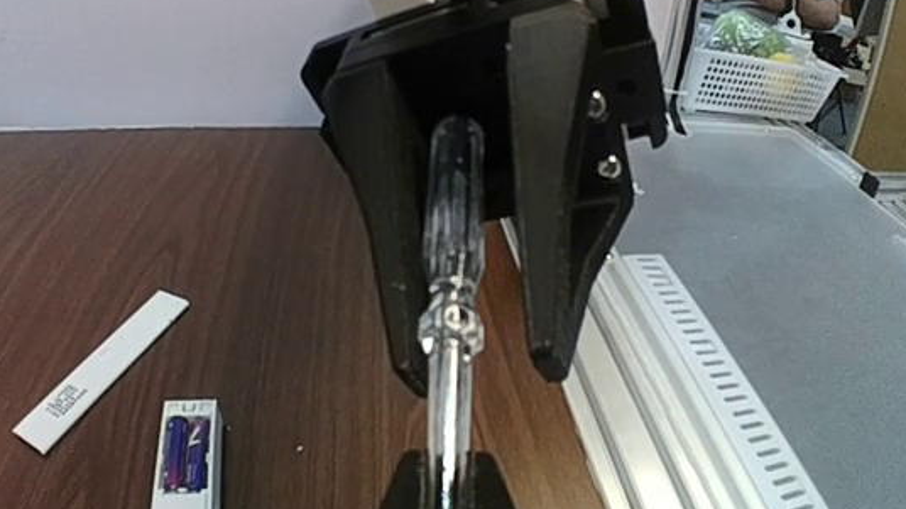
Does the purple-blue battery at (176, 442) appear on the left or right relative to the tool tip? left
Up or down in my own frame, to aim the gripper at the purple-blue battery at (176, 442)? down
